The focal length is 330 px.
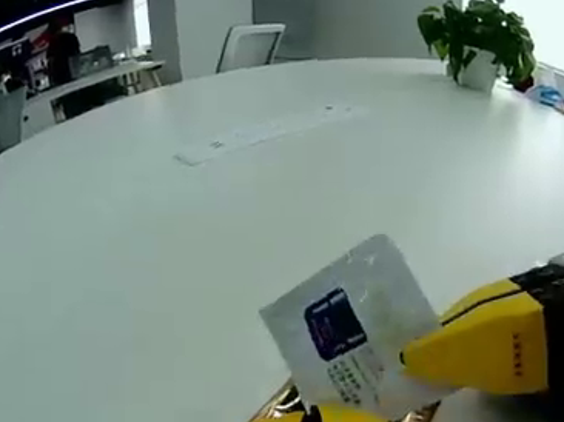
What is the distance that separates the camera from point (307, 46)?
2.934 m

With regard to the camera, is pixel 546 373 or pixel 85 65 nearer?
pixel 546 373

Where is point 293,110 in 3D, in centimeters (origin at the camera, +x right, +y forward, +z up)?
(1.6, 47.8, 15.4)

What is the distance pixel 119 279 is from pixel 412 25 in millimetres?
2715

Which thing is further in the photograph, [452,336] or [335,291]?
[335,291]

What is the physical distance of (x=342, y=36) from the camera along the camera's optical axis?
2614mm

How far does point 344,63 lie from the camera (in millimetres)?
1022

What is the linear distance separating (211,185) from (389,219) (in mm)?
152

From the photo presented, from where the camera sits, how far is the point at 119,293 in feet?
0.575

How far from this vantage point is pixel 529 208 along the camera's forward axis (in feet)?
0.774

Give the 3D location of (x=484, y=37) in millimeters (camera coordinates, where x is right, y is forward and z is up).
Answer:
(521, 656, 489)

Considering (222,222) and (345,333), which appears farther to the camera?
(222,222)

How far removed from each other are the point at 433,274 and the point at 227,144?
27.1cm

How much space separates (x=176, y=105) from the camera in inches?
23.01

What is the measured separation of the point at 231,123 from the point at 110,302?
319mm

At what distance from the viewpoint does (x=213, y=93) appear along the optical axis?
2.122 ft

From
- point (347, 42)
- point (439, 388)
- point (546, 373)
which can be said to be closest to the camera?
point (546, 373)

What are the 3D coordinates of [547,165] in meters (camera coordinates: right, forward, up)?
(0.352, 0.328, 0.077)

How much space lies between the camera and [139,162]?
1.139 feet

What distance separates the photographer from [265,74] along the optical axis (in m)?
0.823

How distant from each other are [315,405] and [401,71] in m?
1.037

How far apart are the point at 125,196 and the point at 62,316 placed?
0.142 meters

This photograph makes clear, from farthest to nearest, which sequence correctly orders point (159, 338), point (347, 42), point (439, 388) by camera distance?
point (347, 42)
point (159, 338)
point (439, 388)
